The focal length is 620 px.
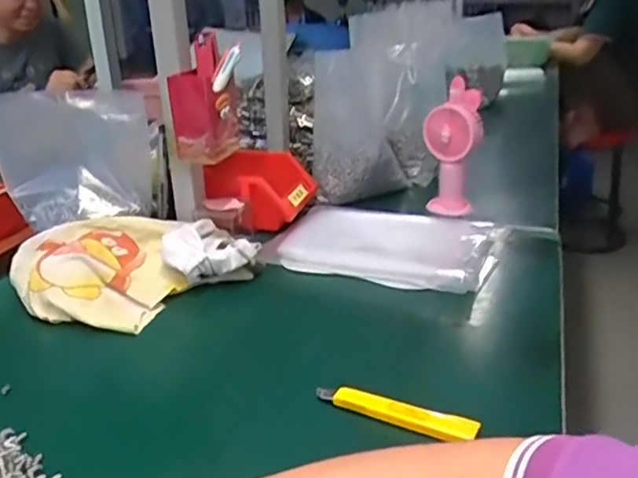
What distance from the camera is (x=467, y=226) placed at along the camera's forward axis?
2.577ft

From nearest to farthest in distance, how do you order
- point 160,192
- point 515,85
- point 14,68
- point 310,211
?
point 160,192, point 310,211, point 14,68, point 515,85

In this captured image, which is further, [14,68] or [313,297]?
[14,68]

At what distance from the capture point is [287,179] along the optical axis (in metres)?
0.923

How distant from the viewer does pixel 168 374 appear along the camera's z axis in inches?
30.34

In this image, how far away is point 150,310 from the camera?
25.66 inches

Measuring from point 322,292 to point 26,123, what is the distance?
0.403 meters

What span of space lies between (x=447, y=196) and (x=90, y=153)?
1.591ft

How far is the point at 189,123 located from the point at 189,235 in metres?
0.151

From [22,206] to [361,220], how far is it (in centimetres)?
42.3

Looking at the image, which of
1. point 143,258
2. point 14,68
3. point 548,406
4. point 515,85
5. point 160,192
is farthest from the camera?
point 515,85

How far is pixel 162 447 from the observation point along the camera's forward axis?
78.9cm

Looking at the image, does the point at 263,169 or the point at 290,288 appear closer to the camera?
the point at 290,288

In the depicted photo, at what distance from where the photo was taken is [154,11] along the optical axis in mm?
705

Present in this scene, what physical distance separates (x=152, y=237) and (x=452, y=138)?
425 mm

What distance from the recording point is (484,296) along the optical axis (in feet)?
2.178

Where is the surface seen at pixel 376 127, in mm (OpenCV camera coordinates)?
(82, -158, 883)

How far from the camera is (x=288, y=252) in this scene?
758 mm

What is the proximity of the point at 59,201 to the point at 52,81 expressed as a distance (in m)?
0.885

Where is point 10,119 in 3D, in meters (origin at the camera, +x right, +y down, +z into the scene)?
(-0.363, -0.141, 0.730)

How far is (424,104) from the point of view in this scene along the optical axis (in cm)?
111.7

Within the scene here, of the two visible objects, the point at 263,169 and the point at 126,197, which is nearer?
the point at 126,197

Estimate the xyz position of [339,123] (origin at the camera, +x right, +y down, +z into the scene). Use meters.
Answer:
(0.030, -0.175, 0.935)
